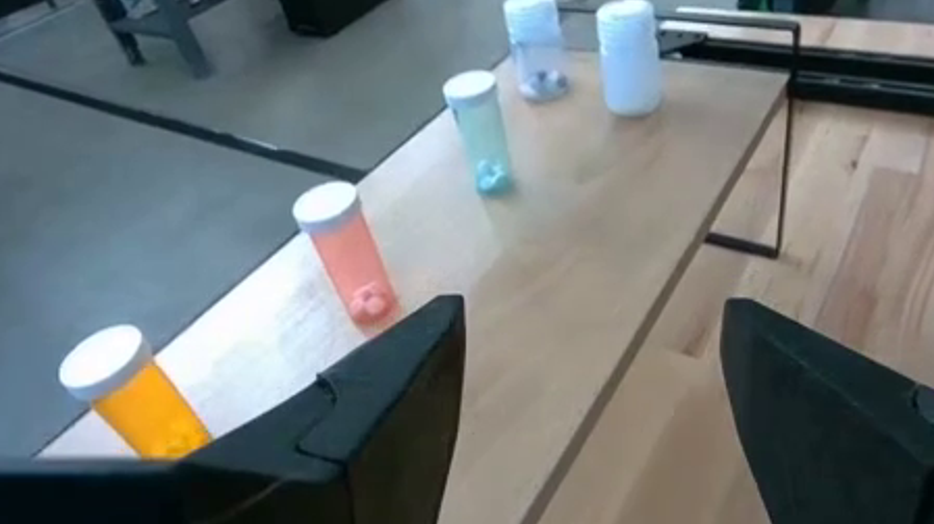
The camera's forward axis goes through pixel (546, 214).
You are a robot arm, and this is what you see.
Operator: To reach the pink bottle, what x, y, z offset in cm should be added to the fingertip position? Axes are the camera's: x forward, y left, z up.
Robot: (15.3, 9.4, 1.7)
